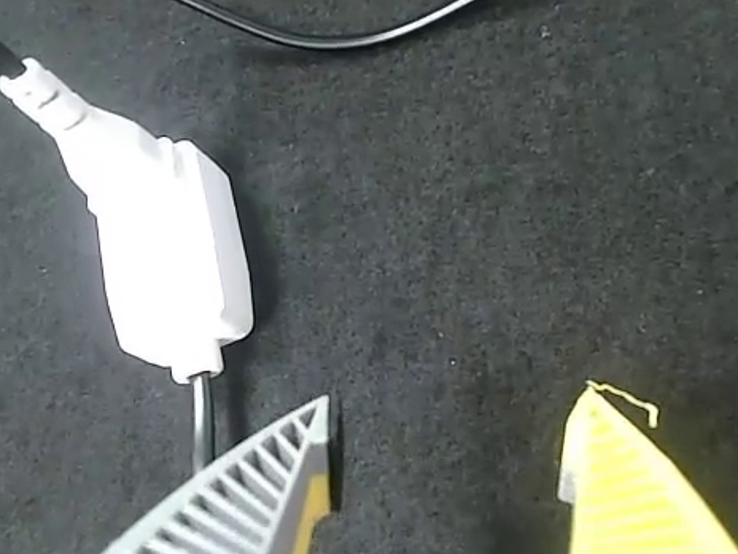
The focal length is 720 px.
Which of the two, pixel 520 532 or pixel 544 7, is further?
pixel 544 7

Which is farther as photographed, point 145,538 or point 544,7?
point 544,7

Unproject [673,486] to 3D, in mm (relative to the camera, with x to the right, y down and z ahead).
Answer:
(45, 31, 106)

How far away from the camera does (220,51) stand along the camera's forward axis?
20.2cm

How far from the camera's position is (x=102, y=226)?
0.551 feet

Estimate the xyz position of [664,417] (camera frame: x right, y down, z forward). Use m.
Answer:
(0.057, 0.027, 0.139)

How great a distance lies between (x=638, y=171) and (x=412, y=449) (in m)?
0.076

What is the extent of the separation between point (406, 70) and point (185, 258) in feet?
0.234

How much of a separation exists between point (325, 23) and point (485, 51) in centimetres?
4.6

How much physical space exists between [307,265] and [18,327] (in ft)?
0.280

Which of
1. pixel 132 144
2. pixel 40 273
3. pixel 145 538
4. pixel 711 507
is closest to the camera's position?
pixel 145 538

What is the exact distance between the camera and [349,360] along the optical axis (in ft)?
0.534

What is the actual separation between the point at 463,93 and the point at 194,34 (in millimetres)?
83

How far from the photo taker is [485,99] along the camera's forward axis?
0.564 ft

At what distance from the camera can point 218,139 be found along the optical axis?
0.193 metres

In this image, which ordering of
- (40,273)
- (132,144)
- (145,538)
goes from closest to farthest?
(145,538)
(132,144)
(40,273)

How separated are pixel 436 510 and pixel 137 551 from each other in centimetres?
7.4

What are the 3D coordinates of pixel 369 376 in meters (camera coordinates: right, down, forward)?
(0.000, 0.022, 0.160)

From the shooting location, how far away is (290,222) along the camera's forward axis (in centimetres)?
17.8

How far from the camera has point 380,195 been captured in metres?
0.173

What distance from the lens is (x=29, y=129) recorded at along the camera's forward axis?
0.712 ft

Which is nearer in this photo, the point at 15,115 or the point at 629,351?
the point at 629,351

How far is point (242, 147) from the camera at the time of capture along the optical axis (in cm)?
19.0
